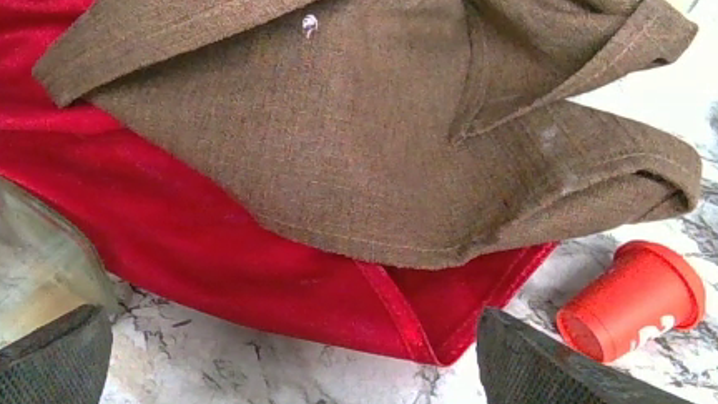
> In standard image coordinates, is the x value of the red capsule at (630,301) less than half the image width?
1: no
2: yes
1
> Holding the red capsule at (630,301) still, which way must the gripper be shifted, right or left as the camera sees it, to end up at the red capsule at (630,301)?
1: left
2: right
2
